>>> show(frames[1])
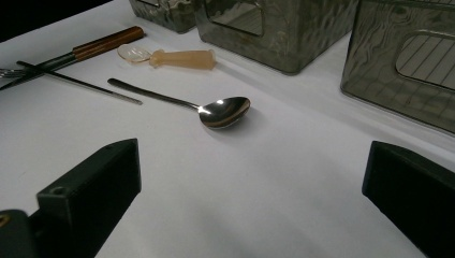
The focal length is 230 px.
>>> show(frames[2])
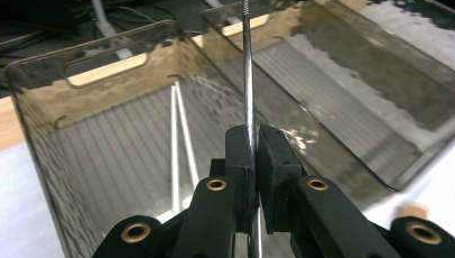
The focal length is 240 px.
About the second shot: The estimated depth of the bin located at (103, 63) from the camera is 24.8 centimeters.
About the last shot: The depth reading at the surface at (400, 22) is 41.1 centimeters.
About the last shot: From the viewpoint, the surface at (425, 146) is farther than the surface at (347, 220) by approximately 22.3 centimeters.
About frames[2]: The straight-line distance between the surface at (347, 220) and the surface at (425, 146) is 30.1 centimeters.
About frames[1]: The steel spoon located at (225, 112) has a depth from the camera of 18.5 centimeters.
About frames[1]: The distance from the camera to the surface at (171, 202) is 15.2 centimeters.
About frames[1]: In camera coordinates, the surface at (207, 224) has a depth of 13.8 centimeters.
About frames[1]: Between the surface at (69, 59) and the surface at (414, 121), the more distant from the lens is the surface at (69, 59).
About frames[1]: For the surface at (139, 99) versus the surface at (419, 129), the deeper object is the surface at (139, 99).
